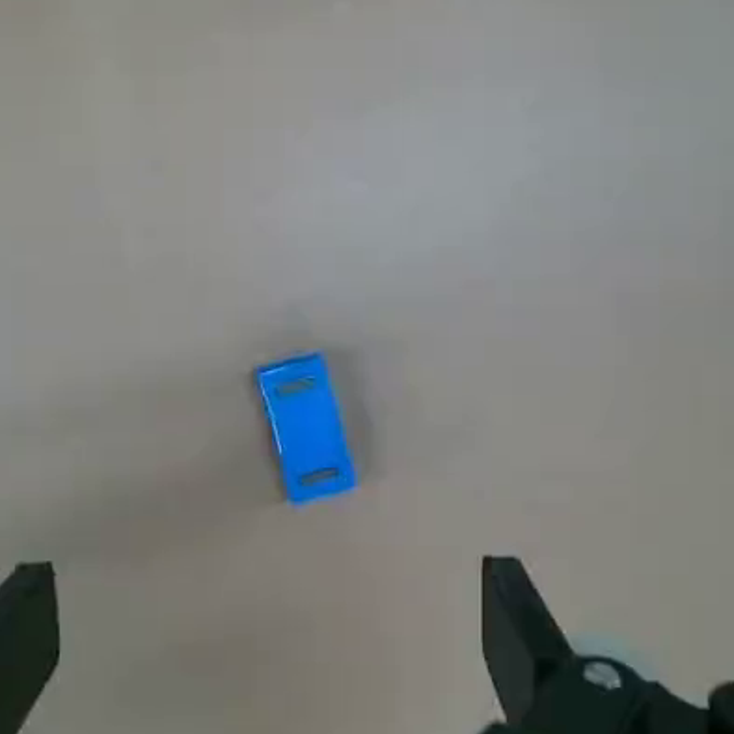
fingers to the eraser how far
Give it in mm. about 402 millimetres
